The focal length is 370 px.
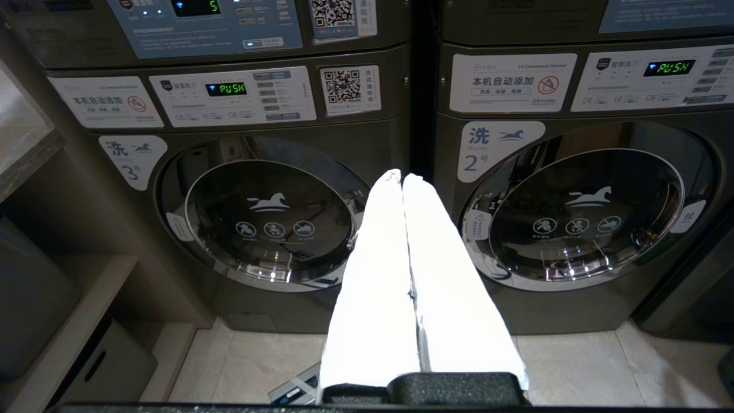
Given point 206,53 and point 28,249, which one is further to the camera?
point 28,249

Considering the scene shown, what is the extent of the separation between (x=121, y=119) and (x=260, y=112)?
10.75 inches

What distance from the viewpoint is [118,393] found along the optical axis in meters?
1.063

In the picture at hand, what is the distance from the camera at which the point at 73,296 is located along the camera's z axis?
3.096 feet

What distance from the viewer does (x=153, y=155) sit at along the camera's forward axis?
0.773 m

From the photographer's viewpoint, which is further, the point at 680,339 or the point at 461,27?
the point at 680,339

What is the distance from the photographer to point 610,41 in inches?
22.23

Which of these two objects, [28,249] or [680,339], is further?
[680,339]

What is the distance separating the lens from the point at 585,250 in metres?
0.939

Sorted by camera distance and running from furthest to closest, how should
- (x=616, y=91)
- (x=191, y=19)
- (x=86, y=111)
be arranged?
(x=86, y=111) > (x=616, y=91) > (x=191, y=19)

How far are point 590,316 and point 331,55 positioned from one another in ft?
3.582

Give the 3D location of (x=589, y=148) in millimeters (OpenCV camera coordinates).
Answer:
(431, -119, 721)

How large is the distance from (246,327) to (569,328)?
1079 mm

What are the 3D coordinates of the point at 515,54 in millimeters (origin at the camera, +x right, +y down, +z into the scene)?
(238, -246, 592)

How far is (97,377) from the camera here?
0.999m

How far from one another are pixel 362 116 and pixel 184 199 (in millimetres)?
480

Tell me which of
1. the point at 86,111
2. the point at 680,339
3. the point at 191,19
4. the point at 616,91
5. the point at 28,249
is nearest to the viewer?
the point at 191,19

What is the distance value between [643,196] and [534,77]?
1.413 ft

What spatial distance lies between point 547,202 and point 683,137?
0.261m

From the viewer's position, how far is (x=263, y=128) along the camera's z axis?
2.330 feet

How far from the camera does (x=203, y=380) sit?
123.6cm

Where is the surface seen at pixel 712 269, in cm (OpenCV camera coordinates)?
(89.7, 15.4, 96.2)

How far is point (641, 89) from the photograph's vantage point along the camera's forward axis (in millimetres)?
618
